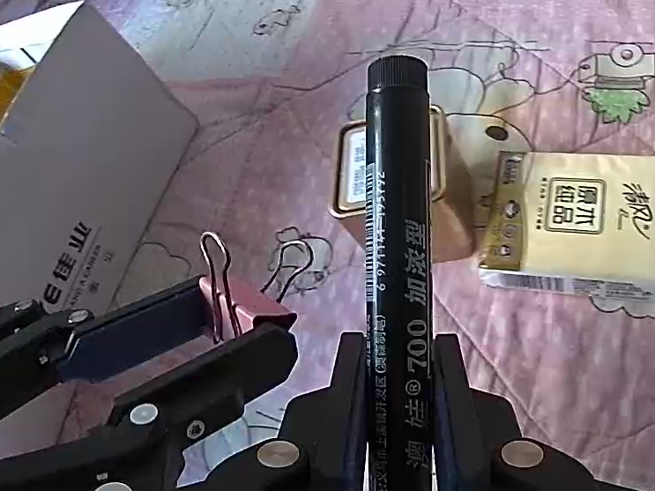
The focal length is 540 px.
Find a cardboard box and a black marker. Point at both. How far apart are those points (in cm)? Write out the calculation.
Cardboard box: pixel (88, 174), depth ≈ 26.9 cm
Black marker: pixel (398, 316), depth ≈ 10.6 cm
Gap in the image plane ≈ 17.7 cm
Depth gap = 26.9 - 10.6 = 16.3 cm
Straight-line distance = √(gap in the image plane² + depth gap²) = √(17.7² + 16.3²) = 24.1 cm
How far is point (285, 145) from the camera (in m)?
0.305
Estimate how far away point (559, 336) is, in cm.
20.3
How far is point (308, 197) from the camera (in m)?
0.281
